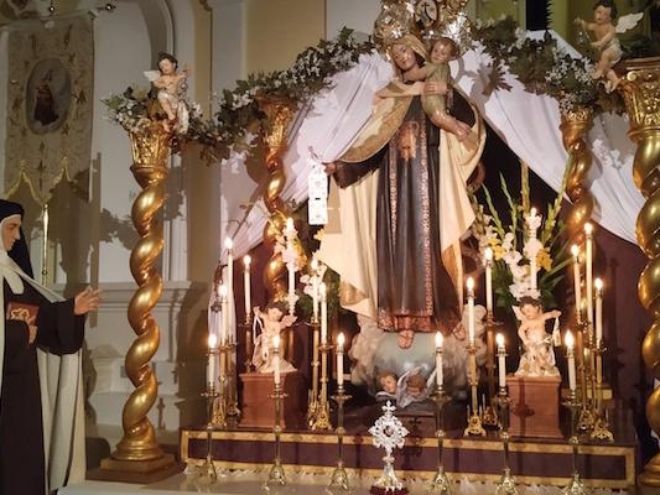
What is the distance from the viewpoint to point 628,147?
4.03m

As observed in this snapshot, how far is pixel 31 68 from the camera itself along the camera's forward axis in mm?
5613

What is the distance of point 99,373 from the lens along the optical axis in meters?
5.06

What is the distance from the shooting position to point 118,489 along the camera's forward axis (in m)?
3.82

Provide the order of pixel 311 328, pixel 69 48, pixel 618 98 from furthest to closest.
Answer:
1. pixel 69 48
2. pixel 311 328
3. pixel 618 98

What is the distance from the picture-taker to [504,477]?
135 inches

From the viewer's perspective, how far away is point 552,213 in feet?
13.0

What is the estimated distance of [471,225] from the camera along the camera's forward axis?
4.16m

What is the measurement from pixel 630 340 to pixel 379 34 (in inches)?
84.1

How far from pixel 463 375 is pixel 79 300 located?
6.61 ft

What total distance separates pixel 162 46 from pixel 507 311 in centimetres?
287

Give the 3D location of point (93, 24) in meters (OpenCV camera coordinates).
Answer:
(-1.60, -1.51, 5.37)

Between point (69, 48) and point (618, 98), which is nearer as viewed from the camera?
point (618, 98)

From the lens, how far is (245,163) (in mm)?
4791

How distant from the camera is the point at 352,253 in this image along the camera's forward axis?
4.28 meters

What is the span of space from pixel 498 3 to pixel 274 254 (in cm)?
348

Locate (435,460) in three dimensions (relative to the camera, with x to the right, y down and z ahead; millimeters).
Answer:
(495, 1004, 3653)

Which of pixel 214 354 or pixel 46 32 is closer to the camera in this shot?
pixel 214 354

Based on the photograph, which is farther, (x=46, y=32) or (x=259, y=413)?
(x=46, y=32)

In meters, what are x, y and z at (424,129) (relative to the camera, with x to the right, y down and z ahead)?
(0.51, -0.64, 4.18)

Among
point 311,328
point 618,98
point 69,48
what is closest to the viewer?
point 618,98

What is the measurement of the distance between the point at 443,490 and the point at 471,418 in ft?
1.22

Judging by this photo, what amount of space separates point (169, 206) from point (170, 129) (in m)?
0.93
